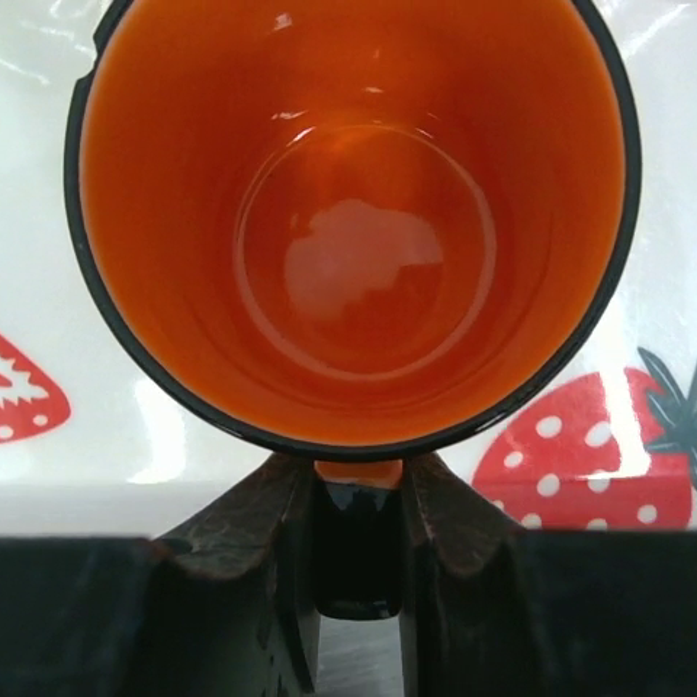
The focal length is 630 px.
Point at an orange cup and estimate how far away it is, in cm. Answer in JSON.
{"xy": [355, 163], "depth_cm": 15.1}
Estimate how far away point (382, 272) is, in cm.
15.5
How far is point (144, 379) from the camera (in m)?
0.20
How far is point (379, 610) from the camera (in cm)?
11.3
